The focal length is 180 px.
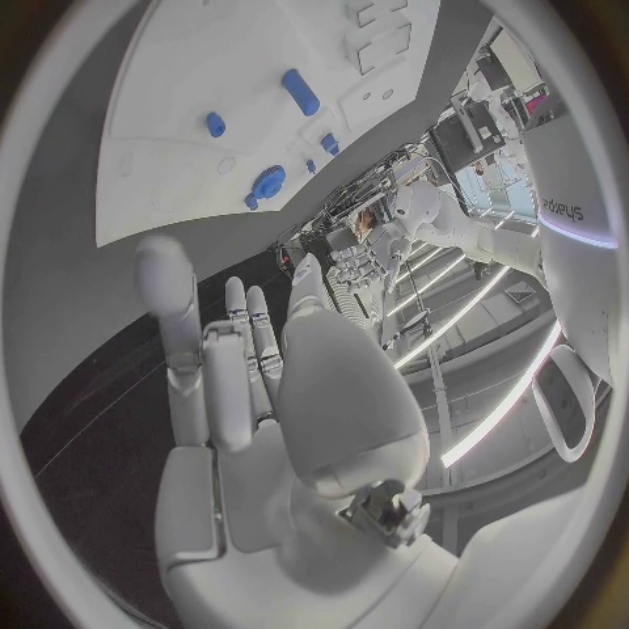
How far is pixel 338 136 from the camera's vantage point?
10.11 inches

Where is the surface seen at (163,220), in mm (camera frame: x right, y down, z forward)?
(-190, -98, 172)

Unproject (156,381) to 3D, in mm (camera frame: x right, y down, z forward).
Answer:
(-694, 247, 609)

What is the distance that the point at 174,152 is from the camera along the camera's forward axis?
10.9 cm

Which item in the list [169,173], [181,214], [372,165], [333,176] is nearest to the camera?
[169,173]

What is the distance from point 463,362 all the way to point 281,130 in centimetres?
404.0

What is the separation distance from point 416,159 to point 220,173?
1.009 meters

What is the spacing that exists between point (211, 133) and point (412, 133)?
65.8 cm

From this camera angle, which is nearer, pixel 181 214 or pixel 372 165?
pixel 181 214

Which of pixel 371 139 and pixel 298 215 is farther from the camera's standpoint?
pixel 298 215

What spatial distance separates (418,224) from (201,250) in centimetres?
50.2

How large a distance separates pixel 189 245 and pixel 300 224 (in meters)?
0.651

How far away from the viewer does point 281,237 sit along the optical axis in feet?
2.678

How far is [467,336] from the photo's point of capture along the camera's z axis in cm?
298.8

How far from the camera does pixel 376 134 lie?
0.338 metres

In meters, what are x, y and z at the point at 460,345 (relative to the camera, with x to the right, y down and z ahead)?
(3.362, 0.550, 3.052)

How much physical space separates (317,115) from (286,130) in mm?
48

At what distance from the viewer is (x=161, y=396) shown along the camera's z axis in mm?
612

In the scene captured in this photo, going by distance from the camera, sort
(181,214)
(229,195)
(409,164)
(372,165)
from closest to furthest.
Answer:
(181,214), (229,195), (372,165), (409,164)

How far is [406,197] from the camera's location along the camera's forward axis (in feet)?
1.084

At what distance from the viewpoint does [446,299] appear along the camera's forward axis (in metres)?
3.836

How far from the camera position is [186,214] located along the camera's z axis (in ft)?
0.663

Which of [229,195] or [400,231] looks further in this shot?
[400,231]
